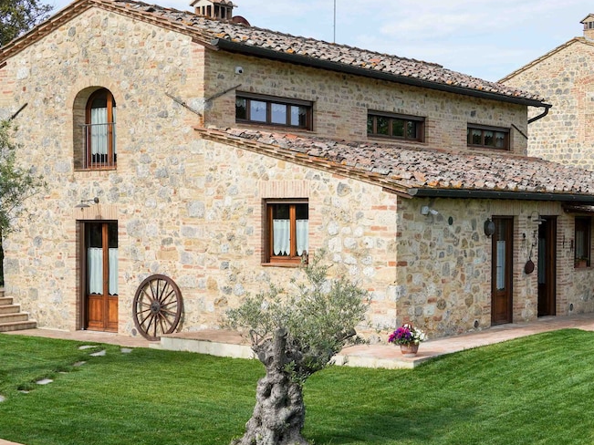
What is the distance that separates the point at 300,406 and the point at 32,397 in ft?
14.2

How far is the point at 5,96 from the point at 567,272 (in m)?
12.5

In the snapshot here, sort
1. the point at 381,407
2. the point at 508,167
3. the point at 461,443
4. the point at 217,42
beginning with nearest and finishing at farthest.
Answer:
1. the point at 461,443
2. the point at 381,407
3. the point at 217,42
4. the point at 508,167

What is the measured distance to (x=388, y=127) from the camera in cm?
1858

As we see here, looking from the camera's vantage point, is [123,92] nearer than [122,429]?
No

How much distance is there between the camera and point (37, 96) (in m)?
18.3

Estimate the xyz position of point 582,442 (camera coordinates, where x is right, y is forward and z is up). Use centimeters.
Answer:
(277, 810, -214)

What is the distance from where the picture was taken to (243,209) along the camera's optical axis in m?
14.7

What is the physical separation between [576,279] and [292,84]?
23.4 ft

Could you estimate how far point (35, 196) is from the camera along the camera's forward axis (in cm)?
1835

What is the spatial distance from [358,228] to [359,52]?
8.39 m

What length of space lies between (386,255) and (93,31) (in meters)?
8.00

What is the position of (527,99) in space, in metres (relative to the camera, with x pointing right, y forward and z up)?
(5.94, 21.62, 3.16)

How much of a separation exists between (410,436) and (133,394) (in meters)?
3.88

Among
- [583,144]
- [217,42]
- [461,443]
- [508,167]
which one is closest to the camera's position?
[461,443]

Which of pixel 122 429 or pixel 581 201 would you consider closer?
pixel 122 429

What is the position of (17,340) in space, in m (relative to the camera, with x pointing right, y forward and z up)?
(-5.10, 16.03, -2.17)

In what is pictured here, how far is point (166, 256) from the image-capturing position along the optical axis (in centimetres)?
1602

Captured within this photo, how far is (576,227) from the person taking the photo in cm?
1764

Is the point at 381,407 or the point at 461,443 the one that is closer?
the point at 461,443

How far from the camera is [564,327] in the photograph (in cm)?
1487

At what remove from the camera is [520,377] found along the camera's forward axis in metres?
10.9

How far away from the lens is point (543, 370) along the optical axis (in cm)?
1131
